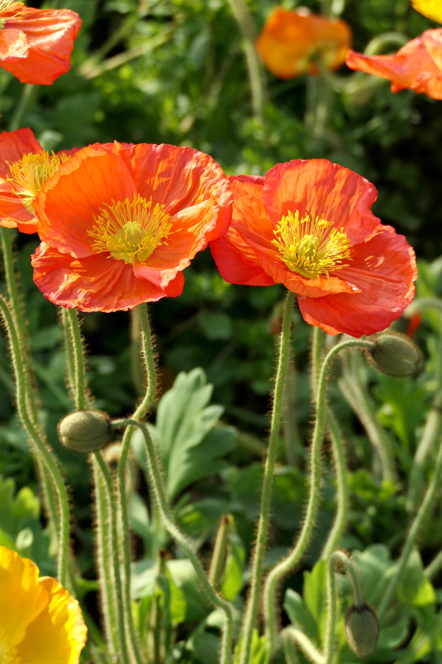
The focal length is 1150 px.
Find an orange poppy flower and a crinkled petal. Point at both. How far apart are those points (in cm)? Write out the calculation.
Orange poppy flower: pixel (318, 245), depth ≈ 43.2 cm
Crinkled petal: pixel (94, 282), depth ≈ 40.5 cm
Gap in the image plane ≈ 8.2 cm
Depth gap = 43.2 − 40.5 = 2.7 cm
Distance = √(gap in the image plane² + depth gap²) = √(8.2² + 2.7²) = 8.6 cm
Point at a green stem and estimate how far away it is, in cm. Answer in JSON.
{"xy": [312, 498], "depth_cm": 44.2}
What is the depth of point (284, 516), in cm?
62.3
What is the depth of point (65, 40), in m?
0.442
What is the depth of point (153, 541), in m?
0.584
